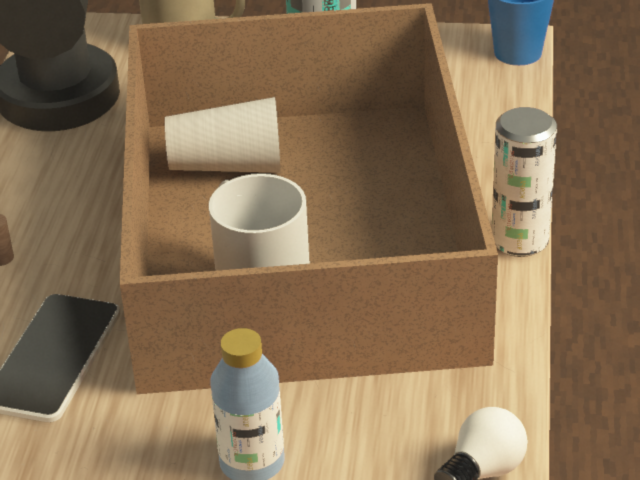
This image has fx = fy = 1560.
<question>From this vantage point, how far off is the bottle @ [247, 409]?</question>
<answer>3.8 feet</answer>
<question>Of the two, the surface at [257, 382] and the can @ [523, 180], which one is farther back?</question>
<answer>the can @ [523, 180]</answer>
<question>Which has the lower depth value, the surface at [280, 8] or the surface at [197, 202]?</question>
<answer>the surface at [197, 202]</answer>
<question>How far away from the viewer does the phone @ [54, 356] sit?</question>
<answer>4.4 feet</answer>
